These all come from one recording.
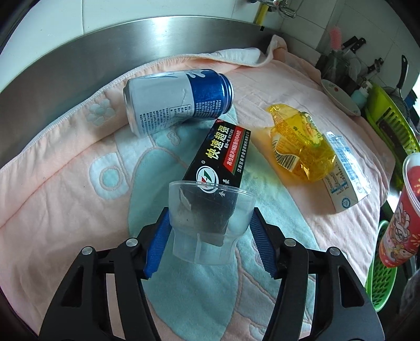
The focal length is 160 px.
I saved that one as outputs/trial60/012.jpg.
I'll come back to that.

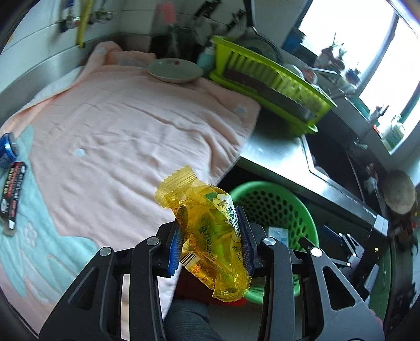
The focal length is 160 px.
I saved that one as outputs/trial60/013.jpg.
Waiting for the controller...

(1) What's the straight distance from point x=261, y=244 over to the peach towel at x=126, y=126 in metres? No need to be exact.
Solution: ~0.30 meters
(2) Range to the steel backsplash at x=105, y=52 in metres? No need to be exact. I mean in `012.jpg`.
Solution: ~0.14 meters
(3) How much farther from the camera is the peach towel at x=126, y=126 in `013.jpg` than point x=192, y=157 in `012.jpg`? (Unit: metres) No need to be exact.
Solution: 0.10 meters
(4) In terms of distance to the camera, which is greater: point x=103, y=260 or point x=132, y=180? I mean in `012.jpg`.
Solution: Point x=132, y=180
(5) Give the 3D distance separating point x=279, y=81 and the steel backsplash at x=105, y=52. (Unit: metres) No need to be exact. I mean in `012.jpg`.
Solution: ~0.37 meters
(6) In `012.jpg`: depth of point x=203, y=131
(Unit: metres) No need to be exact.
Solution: ~0.19 meters
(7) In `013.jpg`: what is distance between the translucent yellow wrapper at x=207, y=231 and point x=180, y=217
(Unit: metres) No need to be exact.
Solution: ~0.02 meters
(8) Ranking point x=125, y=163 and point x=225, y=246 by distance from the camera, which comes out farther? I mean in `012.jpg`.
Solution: Point x=125, y=163
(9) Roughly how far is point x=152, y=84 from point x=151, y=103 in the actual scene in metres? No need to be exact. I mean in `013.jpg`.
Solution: ~0.09 meters
